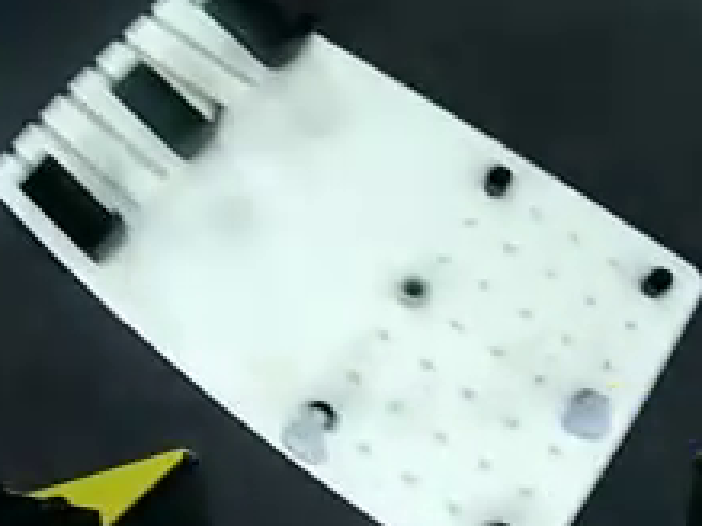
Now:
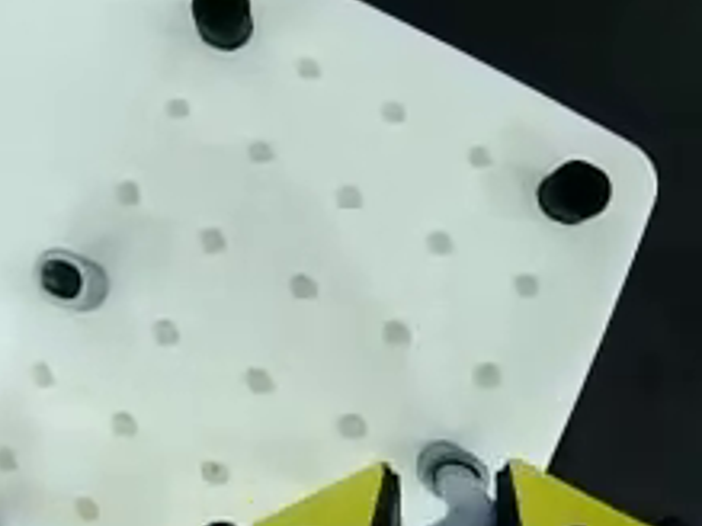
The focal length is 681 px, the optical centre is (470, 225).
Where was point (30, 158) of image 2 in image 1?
[390, 233]
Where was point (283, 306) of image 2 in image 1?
[514, 320]
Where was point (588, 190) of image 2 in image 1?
[664, 282]
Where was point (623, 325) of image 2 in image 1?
[678, 355]
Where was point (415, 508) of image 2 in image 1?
[564, 426]
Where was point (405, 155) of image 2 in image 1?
[578, 258]
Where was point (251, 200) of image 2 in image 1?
[504, 269]
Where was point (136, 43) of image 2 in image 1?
[449, 187]
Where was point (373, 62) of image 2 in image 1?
[566, 213]
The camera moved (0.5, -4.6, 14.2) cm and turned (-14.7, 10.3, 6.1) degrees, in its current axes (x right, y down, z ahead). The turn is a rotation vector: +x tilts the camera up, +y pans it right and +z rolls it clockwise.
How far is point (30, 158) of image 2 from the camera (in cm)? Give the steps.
In image 1: (390, 233)
Lens distortion: too large to triangulate
Estimated depth ≈ 11.6 cm
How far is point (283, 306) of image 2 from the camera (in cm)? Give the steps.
In image 1: (514, 320)
Lens distortion: small
With the camera's turn undone = (514, 320) rotated by (14.7, -10.3, -6.1) degrees = (391, 146)
Shift in y = 146 - 306 = -160 px
Pixels from centre = 146 - 225 = -79 px
Depth = (focal length · move down - pixels from centre · move ahead) / shift = (681 · (-4.6) - (-79) · 14.2) / (-160) = (-3132.6 - (-1121.8)) / (-160) = -2010.8 / (-160) = 12.6 cm
